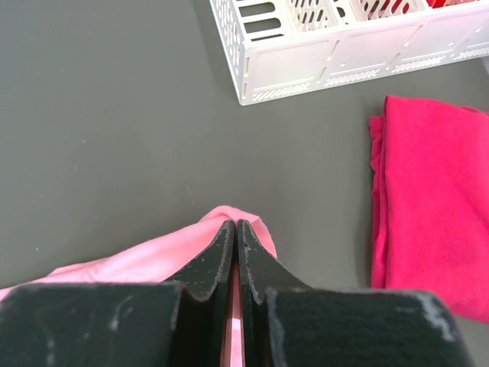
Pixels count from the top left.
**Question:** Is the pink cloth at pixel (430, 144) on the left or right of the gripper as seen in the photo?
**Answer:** right

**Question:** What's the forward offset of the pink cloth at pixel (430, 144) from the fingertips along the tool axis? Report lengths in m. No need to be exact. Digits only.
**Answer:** 0.13

